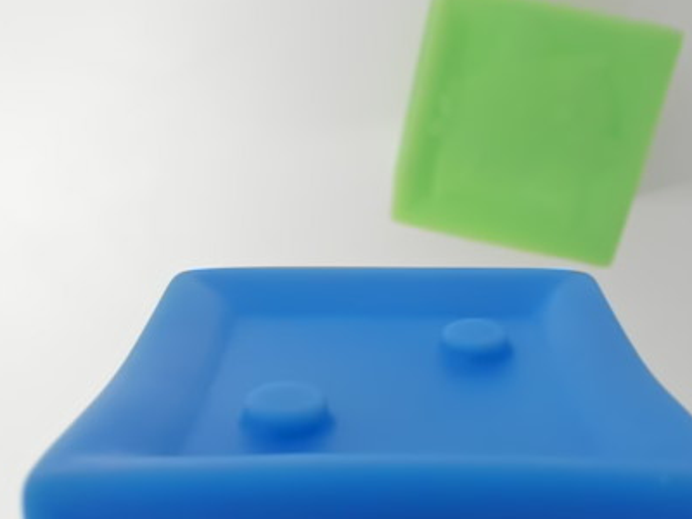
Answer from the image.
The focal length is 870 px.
The real-world width of the green cube at (538, 96) is close to 5 cm.
